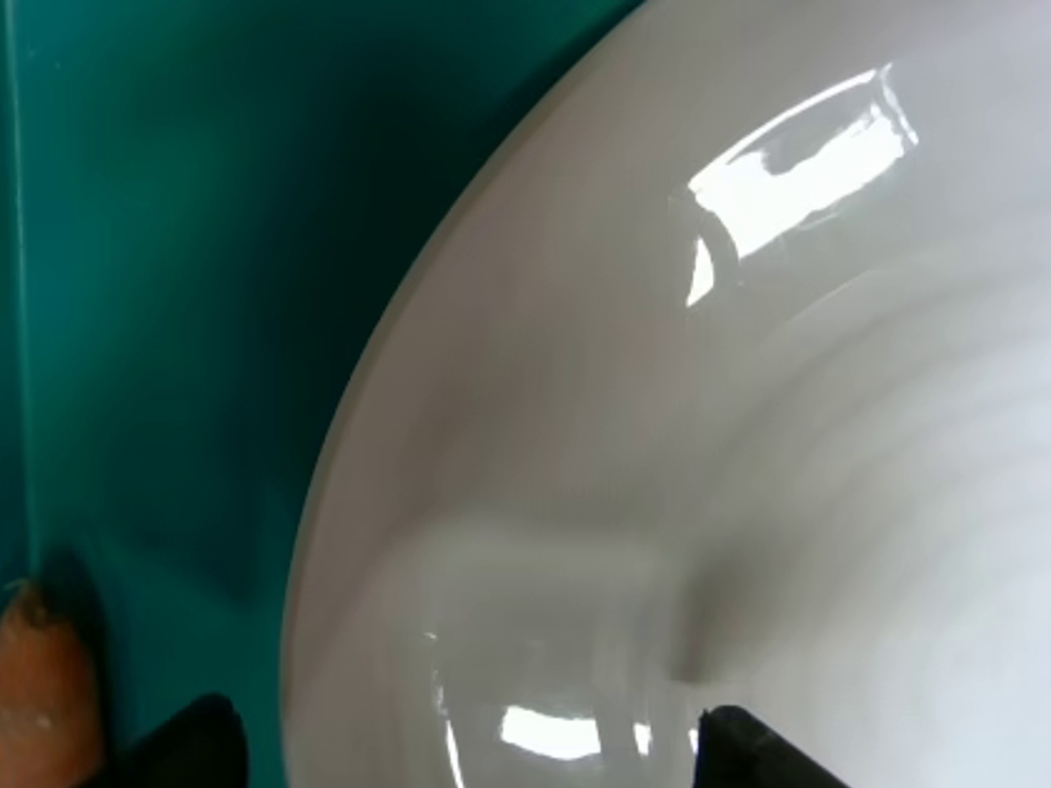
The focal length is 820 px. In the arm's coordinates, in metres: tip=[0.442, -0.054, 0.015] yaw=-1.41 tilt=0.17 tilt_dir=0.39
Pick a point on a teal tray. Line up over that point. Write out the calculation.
Teal tray: pixel (123, 191)
Where the gripper would land: (469, 692)
Gap right in the picture ≈ -0.041 m
Gap up in the picture ≈ 0.061 m
Picture right, in the arm's axes = (cos(yaw), sin(yaw)) = (cos(-1.41), sin(-1.41)) = (0.160, -0.987)
Picture up, in the arm's axes = (-sin(yaw), cos(yaw)) = (0.987, 0.160)
Move = gap right · picture right + gap up · picture up = -0.041 · (0.160, -0.987) + 0.061 · (0.987, 0.160) = (0.054, 0.050) m
New position = tip + move = (0.442, -0.054) + (0.054, 0.050) = (0.496, -0.004) m
Length of the move = √(0.054² + 0.050²) = 0.074 m
Already lined up (within 0.02 m)? 0.074 ≥ 0.02, so no
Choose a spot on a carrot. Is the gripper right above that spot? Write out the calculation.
Carrot: pixel (33, 726)
Where the gripper would land: (469, 692)
Gap right in the picture ≈ -0.054 m
Gap up in the picture ≈ -0.003 m
Picture right, in the arm's axes = (cos(yaw), sin(yaw)) = (cos(-1.41), sin(-1.41)) = (0.160, -0.987)
Picture up, in the arm's axes = (-sin(yaw), cos(yaw)) = (0.987, 0.160)
Move = gap right · picture right + gap up · picture up = -0.054 · (0.160, -0.987) + (-0.003) · (0.987, 0.160) = (-0.012, 0.053) m
New position = tip + move = (0.442, -0.054) + (-0.012, 0.053) = (0.430, -0.001) m
Length of the move = √((-0.012)² + 0.053²) = 0.054 m
Lined up (within 0.02 m)? 0.054 ≥ 0.02, so no
